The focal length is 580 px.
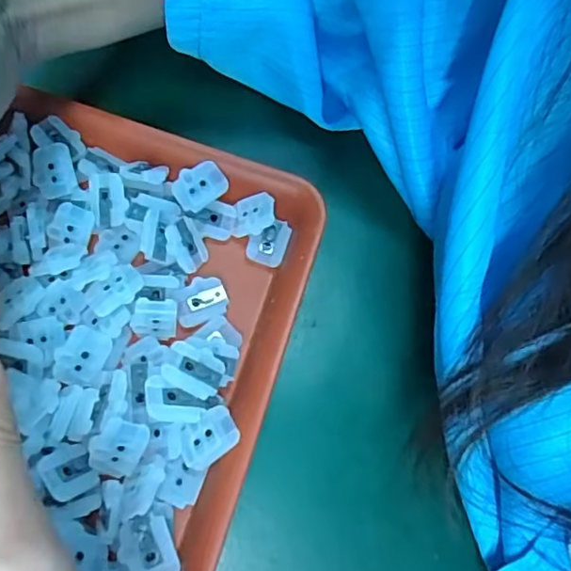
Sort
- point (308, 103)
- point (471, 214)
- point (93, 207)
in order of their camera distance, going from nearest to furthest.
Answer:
point (471, 214) < point (93, 207) < point (308, 103)

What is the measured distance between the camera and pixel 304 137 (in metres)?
0.276

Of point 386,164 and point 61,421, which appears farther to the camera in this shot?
point 386,164

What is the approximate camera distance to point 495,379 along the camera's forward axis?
0.644ft

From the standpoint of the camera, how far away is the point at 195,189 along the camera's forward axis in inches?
9.28

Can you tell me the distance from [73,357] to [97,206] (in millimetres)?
62

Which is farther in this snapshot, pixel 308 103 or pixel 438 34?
pixel 308 103

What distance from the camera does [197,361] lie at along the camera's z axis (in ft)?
0.690

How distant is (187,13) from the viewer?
0.217 meters

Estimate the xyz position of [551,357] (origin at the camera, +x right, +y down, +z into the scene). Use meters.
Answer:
(0.080, 0.021, 0.188)

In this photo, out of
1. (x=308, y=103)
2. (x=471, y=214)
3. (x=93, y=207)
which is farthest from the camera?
(x=308, y=103)

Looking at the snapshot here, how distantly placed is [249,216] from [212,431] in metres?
0.087

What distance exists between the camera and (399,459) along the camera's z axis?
0.754 ft

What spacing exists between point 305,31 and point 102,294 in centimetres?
13.3

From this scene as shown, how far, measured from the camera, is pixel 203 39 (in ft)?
0.762

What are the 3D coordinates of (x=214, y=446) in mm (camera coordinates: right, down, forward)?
(-25, 54, 203)

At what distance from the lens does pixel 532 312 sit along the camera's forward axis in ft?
0.612

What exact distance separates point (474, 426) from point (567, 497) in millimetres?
31

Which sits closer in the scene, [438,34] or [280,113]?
[438,34]

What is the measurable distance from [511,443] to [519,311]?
1.71 inches

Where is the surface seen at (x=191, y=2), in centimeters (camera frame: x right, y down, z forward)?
(-3.6, -10.9, 21.3)

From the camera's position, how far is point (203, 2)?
8.42 inches

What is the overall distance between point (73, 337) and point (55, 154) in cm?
7.7
